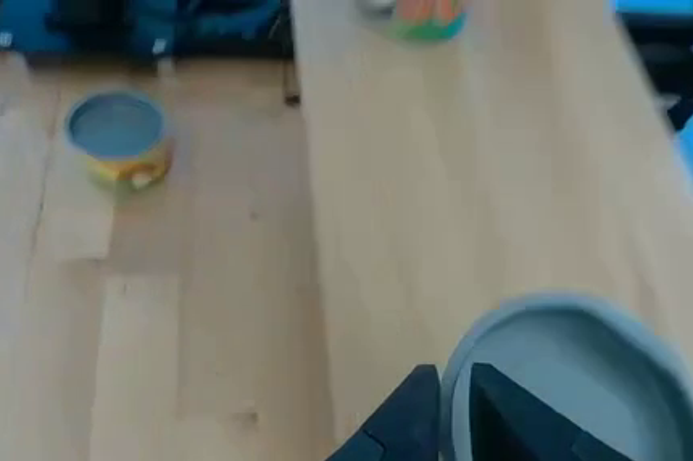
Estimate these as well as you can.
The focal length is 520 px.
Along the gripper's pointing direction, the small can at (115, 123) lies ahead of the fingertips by 0.286m.
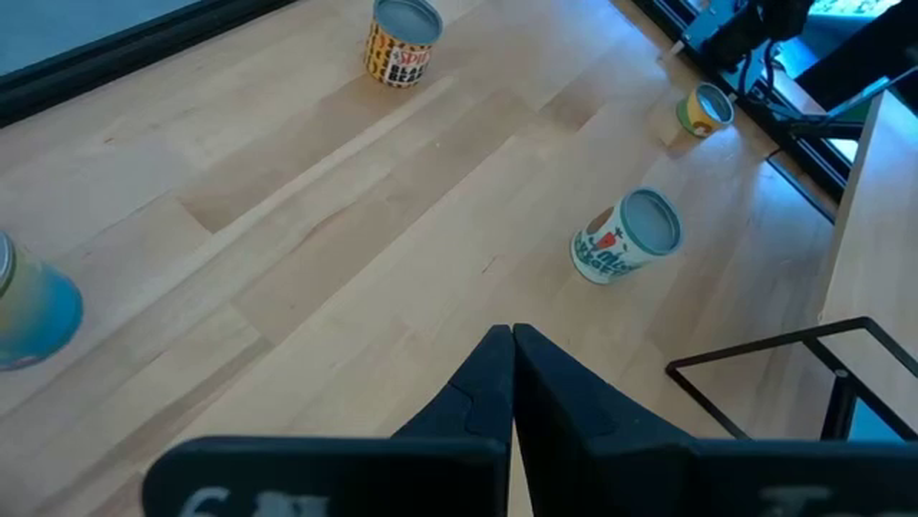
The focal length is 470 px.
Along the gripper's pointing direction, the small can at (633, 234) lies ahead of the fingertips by 0.287m.
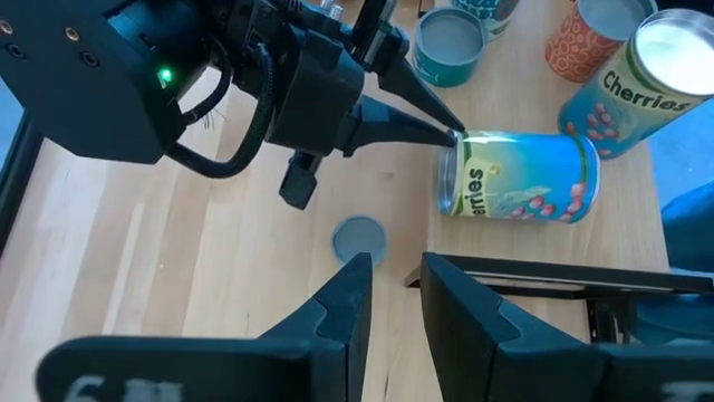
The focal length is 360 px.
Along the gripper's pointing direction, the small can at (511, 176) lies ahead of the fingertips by 0.146m.
